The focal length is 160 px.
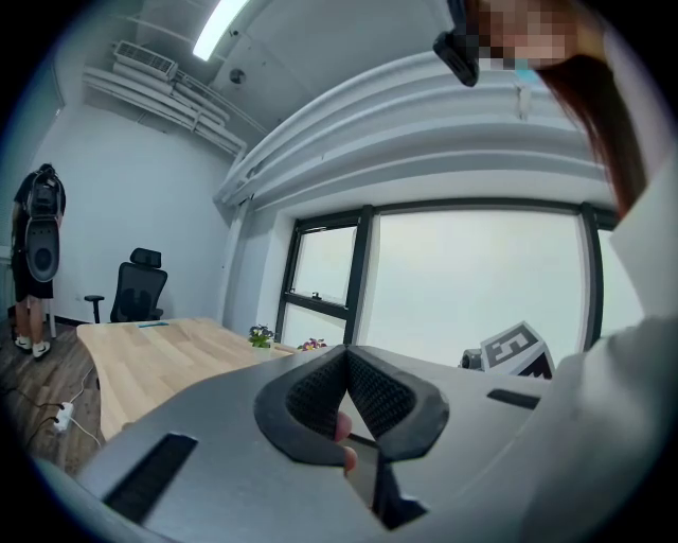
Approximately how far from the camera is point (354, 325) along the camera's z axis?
1141 mm

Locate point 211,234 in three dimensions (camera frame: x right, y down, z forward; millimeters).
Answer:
(-1843, -503, 1888)

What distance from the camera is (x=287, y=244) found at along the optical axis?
1.72 m

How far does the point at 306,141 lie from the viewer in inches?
36.10

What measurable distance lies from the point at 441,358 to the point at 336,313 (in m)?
0.84

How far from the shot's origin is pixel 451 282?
0.94 metres

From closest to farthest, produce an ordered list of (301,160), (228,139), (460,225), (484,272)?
(484,272) < (460,225) < (301,160) < (228,139)

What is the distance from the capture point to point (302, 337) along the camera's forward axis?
151.5 centimetres

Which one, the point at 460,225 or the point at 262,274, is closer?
the point at 460,225

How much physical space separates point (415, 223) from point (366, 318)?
828 mm

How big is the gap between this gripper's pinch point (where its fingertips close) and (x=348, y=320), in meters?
1.11

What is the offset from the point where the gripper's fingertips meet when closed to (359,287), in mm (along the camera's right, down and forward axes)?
(131, 78, 1064)

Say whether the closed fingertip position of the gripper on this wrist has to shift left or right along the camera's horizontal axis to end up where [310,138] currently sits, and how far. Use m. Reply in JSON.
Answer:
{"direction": "left", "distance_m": 0.210}

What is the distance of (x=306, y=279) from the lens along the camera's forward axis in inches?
64.06

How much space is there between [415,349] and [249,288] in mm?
1728

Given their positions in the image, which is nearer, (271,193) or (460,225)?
(460,225)

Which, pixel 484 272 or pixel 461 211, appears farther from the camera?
pixel 461 211

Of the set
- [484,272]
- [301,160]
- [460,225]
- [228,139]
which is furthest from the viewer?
[228,139]

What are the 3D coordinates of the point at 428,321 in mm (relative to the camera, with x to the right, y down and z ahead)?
(595, 351, 980)

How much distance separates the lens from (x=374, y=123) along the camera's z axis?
682 mm

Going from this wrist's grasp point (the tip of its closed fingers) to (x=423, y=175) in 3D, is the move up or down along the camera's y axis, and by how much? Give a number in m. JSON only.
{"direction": "up", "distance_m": 0.603}

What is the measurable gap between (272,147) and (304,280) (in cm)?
122.5

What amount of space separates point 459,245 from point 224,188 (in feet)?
7.91

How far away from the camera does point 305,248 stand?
1.71m

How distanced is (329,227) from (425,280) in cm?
96.8

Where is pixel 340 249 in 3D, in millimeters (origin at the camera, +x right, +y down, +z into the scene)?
(-2, -186, 1437)

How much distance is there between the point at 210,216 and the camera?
1.84 m
